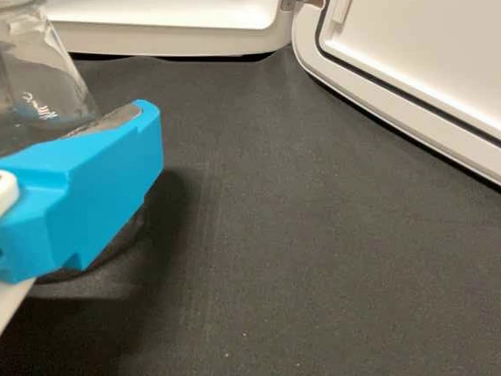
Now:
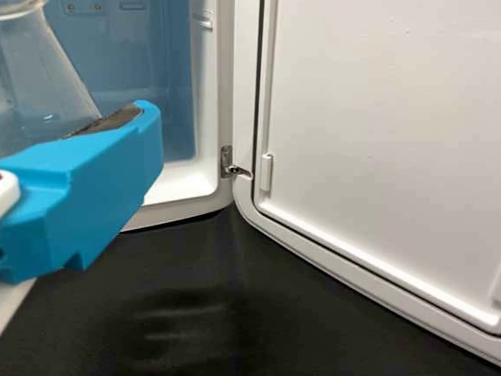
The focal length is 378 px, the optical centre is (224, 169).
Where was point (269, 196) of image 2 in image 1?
[340, 31]
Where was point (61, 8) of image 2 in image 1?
out of view
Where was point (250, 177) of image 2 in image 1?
[320, 6]
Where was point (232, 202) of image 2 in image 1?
[288, 43]
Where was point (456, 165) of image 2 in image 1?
out of view
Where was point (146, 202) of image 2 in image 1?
[190, 24]
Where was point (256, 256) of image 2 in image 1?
[311, 100]
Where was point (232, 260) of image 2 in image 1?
[284, 100]
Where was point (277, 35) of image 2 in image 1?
out of view
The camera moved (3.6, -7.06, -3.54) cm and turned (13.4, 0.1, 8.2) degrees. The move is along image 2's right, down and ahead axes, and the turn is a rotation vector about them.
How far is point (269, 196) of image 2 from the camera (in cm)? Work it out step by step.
Same point in image 1: (340, 31)
Lens distortion: small
Without the rotation = (340, 31) rotated by (-13.4, -0.1, -8.2) degrees = (319, 111)
Shift in y = 111 - 196 = -85 px
Pixels from centre = 111 - 169 = -58 px
Depth = (focal length * move down - pixels from centre * move ahead) / shift = (378 * (-7.06) - (-58) * (-3.54)) / (-85) = (-2668.68 - 205.32) / (-85) = -2874 / (-85) = 33.8 cm
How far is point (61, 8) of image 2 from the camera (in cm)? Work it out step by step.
Same point in image 1: out of view, so can't triangulate
Depth by eye ~ 45.5 cm
